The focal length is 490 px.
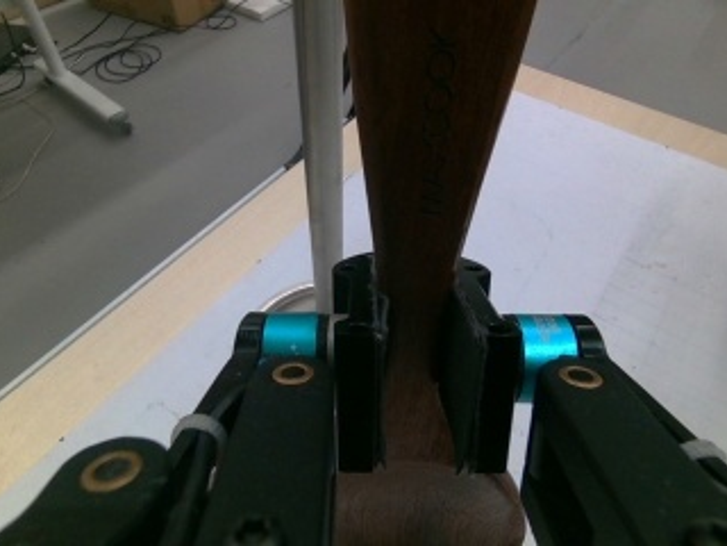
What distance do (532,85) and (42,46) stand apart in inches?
64.93

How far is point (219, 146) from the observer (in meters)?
1.54

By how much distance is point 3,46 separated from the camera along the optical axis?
5.916 feet

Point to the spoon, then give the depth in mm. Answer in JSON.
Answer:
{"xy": [435, 146], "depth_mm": 69}

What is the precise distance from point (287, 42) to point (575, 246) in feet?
5.95

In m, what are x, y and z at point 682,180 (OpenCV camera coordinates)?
(0.340, -0.098, 0.525)

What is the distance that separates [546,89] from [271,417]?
0.69 m

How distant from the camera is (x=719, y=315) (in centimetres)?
41.7

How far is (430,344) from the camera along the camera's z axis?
9.6 centimetres

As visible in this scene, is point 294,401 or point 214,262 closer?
point 294,401

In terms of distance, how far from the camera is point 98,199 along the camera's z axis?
137.8 centimetres

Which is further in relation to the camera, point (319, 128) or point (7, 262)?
point (7, 262)

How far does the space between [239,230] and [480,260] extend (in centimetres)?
23.1

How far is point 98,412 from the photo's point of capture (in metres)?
0.35

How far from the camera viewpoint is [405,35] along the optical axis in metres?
0.06

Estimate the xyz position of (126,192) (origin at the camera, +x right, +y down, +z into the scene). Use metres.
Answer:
(-0.678, -0.231, 1.398)

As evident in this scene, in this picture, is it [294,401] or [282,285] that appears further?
[282,285]

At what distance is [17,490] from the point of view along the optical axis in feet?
1.04
